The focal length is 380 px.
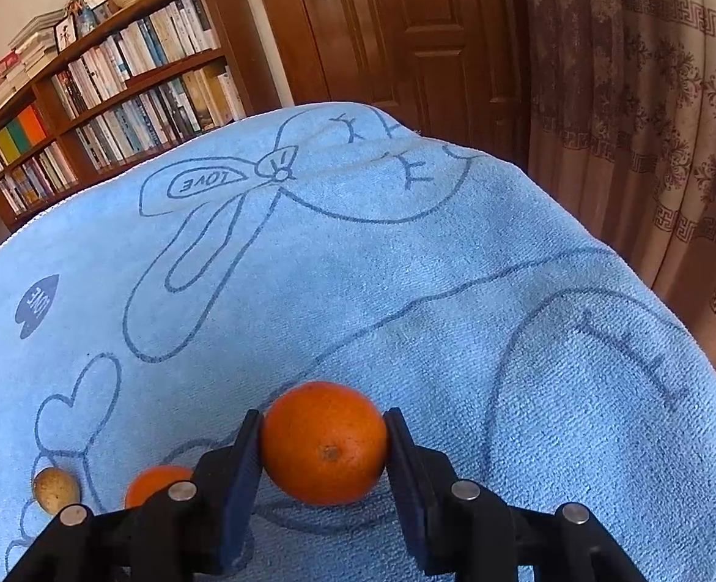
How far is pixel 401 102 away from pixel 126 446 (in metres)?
1.261

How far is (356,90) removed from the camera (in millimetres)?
1147

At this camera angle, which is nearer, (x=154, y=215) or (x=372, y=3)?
(x=154, y=215)

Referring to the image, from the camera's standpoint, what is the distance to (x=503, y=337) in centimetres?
14.6

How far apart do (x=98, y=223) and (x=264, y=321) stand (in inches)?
10.48

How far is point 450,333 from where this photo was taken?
0.155 metres

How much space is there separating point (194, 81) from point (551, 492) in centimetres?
128.3

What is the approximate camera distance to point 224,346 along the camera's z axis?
0.588 feet

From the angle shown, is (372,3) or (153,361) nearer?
(153,361)

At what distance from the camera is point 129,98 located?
1.015 metres

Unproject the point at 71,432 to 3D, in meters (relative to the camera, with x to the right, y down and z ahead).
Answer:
(-0.157, 0.076, 0.152)

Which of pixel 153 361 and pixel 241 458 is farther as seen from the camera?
pixel 153 361

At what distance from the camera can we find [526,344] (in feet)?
0.458

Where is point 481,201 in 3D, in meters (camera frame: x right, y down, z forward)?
(0.070, -0.051, 0.202)

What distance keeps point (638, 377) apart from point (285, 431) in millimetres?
124

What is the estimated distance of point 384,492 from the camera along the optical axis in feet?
0.391

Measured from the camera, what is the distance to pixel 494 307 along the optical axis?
0.160m

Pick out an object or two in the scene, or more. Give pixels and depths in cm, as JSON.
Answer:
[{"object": "orange", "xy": [324, 443], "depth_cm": 9.3}]
